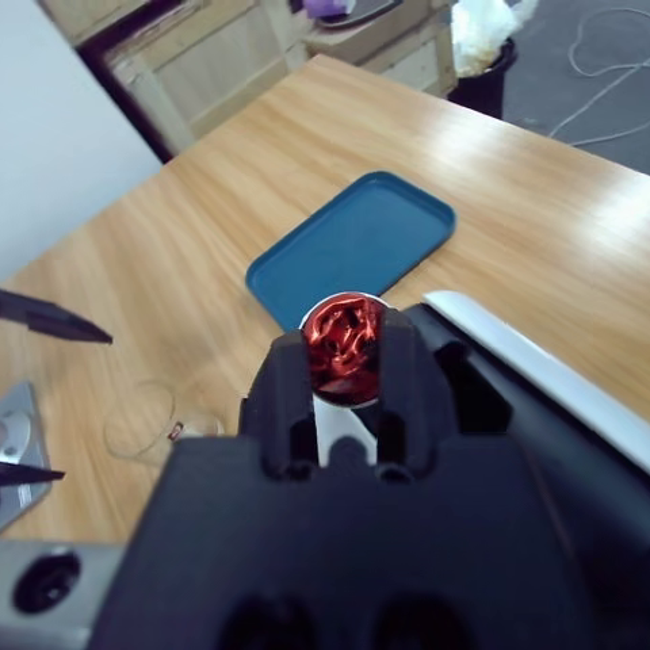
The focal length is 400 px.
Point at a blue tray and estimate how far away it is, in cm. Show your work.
Position in the image: (374, 233)
Edge pixels: (271, 314), (425, 192)
Size in the image = √((425 - 271)² + (314 - 192)²) = 196 px
Physical size ≈ 24.1 cm
Depth = focal length · physical size / size in the image = 400 · 24.1 / 196 = 49.2 cm
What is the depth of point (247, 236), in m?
0.577
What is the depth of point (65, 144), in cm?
70.2
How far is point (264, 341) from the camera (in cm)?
46.6
